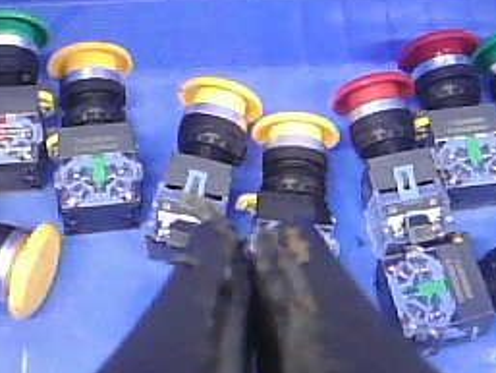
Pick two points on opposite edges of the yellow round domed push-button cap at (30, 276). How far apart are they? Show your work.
True span ≈ 3.6 cm
Edge pixels: (15, 315), (51, 225)
Apparent span = √((51 − 15)² + (315 − 225)²) = 97 px
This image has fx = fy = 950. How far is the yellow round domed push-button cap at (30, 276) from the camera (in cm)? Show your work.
Distance = focal length × true span / apparent span = 950 × 3.6 / 97 = 35.3 cm
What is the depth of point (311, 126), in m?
0.411
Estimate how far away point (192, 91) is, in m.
0.415
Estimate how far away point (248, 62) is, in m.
0.461
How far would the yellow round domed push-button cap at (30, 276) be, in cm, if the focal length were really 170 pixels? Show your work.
Distance = focal length × true span / apparent span = 170 × 3.6 / 97 = 6.3 cm
